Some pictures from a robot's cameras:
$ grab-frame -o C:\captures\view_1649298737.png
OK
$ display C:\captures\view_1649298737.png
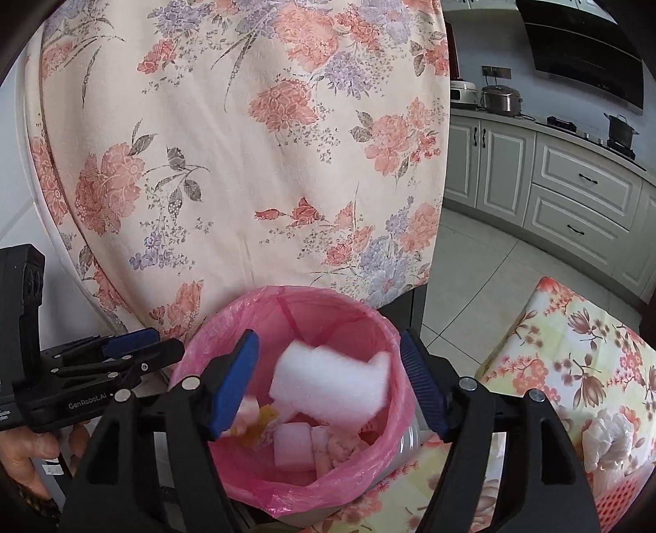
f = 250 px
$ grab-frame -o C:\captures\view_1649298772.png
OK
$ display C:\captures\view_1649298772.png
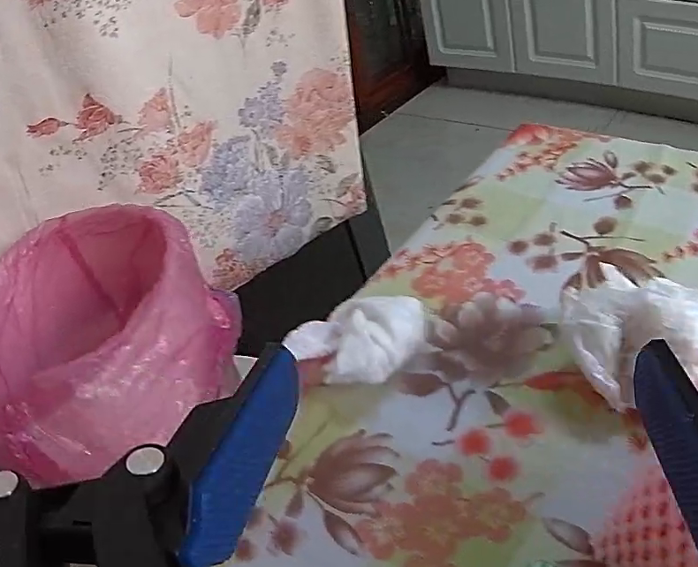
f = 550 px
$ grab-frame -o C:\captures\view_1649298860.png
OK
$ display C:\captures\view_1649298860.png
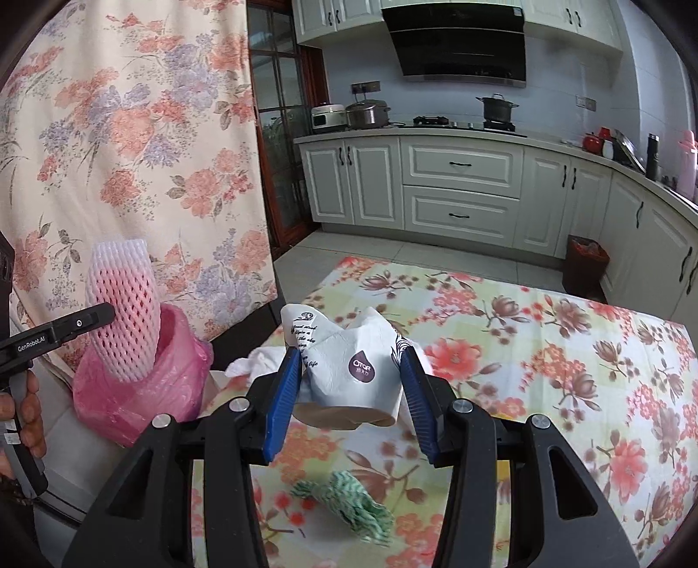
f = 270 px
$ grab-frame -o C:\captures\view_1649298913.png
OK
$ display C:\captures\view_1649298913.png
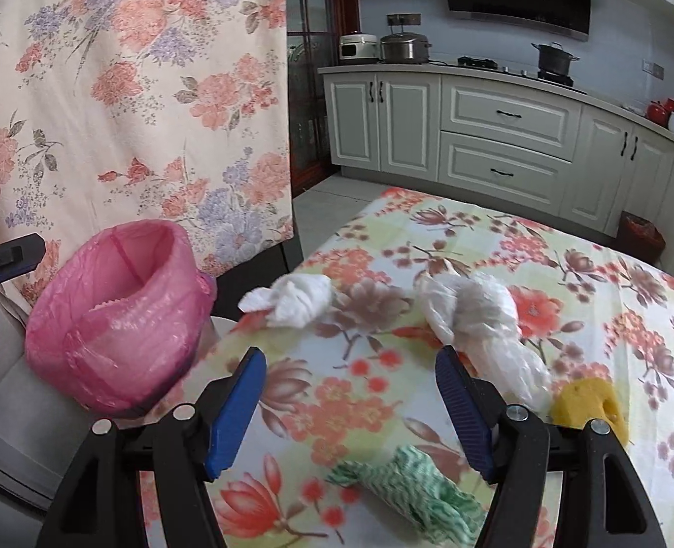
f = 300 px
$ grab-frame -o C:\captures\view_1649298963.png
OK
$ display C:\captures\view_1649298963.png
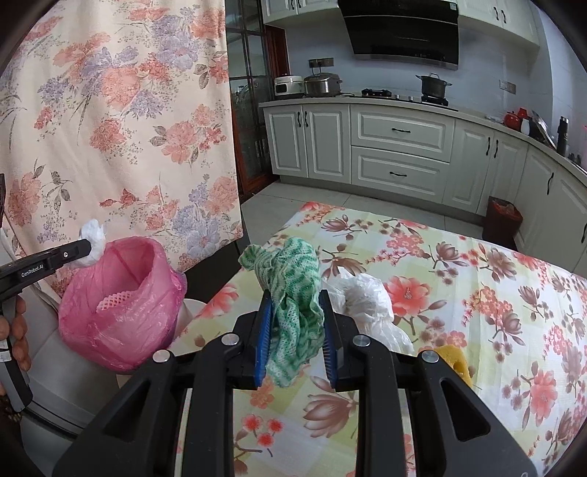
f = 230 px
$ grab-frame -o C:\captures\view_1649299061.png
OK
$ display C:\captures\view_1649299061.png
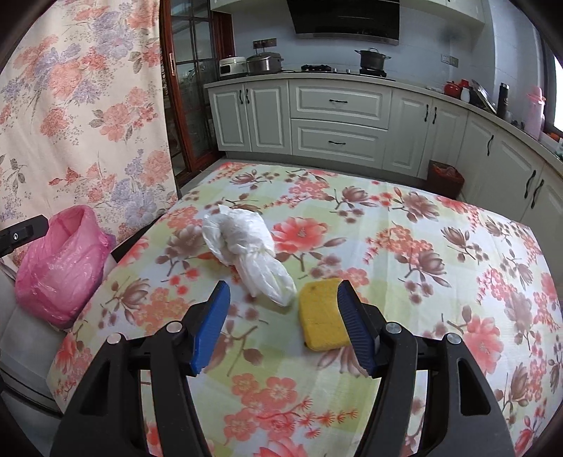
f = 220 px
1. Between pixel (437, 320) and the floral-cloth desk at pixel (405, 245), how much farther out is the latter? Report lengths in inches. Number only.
3.4
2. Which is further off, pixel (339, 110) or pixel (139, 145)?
pixel (339, 110)
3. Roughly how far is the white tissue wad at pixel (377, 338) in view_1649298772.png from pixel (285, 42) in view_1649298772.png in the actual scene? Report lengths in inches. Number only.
18.3
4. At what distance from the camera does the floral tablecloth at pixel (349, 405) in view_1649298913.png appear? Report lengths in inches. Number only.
8.6
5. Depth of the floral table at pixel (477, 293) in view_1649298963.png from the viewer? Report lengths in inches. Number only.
10.2
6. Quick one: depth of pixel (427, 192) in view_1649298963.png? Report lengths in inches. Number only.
55.7
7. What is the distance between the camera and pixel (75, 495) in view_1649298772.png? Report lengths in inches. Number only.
3.2
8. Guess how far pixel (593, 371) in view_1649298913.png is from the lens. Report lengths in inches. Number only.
7.5
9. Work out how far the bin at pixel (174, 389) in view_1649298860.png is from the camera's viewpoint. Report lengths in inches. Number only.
10.4
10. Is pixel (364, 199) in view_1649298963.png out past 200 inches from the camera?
no
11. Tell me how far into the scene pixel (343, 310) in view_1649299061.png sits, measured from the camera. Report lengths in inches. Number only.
4.1
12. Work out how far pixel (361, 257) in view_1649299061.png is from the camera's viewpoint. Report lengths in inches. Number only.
10.3
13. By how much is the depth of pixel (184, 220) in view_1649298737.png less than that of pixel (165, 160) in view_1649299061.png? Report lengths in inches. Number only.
14.5
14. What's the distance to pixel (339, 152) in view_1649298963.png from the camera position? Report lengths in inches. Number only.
63.9
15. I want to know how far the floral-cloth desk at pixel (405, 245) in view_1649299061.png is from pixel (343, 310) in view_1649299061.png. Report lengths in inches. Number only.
8.5
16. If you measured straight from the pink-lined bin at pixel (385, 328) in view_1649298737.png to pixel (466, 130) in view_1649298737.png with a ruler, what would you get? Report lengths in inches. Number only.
65.6
